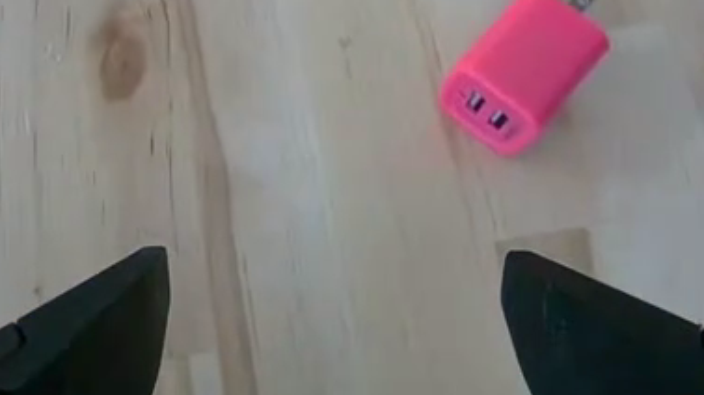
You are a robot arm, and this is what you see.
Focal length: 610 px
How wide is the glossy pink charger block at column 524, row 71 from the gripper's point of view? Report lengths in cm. 3.3 cm.
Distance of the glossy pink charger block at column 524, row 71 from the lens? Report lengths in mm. 181 mm.
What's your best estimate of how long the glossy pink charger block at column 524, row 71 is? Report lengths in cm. 5.0 cm.
